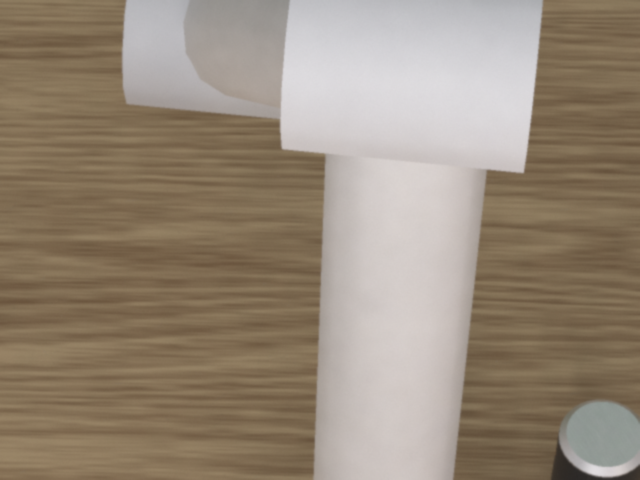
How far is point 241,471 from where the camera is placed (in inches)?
62.27

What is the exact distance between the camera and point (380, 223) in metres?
1.065

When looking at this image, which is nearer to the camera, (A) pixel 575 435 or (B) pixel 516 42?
(B) pixel 516 42

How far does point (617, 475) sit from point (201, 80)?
1.187ft

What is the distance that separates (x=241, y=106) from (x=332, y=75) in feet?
0.969

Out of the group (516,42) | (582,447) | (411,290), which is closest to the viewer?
(516,42)

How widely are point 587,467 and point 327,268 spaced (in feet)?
1.213

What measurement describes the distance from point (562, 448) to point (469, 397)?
0.180 meters

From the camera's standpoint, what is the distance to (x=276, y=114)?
1.289m

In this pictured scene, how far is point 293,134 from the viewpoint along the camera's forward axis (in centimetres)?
101.4

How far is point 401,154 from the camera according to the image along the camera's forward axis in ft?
3.348

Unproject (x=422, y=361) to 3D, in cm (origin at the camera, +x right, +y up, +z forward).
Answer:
(4.8, -5.6, 113.6)

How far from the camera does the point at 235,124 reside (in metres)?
1.747

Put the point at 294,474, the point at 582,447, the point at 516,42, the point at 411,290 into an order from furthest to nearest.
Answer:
the point at 294,474
the point at 582,447
the point at 411,290
the point at 516,42

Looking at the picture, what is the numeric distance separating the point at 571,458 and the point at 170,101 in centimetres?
33.8

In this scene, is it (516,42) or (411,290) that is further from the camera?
(411,290)

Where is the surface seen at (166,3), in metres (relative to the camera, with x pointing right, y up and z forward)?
(-0.079, 0.122, 1.259)

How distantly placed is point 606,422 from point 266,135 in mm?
402

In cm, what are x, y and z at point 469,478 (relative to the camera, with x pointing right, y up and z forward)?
(9.7, -15.4, 158.1)

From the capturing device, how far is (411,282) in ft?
3.582

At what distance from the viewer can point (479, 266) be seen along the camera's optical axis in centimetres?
167.8

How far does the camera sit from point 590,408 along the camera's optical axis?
145.5 centimetres

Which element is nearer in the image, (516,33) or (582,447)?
(516,33)
